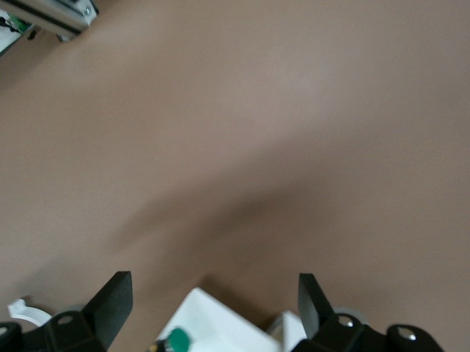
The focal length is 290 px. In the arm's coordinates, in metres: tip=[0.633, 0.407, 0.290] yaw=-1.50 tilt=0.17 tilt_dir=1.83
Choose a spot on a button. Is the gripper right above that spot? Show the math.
Button: pixel (176, 341)
Where the gripper would land: (258, 187)
Offset right in the image ≈ -0.111 m
Offset up in the image ≈ -0.211 m
Image right, in the arm's axes = (cos(yaw), sin(yaw)) = (cos(-1.50), sin(-1.50)) = (0.071, -0.997)
Image up, in the arm's axes = (-sin(yaw), cos(yaw)) = (0.997, 0.071)
Move = offset right × image right + offset up × image up = -0.111 × (0.071, -0.997) + (-0.211) × (0.997, 0.071) = (-0.218, 0.096) m
Target = tip + move = (0.633, 0.407) + (-0.218, 0.096) = (0.415, 0.503) m
Length of the move = √((-0.218)² + 0.096²) = 0.238 m
Lined up (within 0.02 m)? 0.238 ≥ 0.02, so no
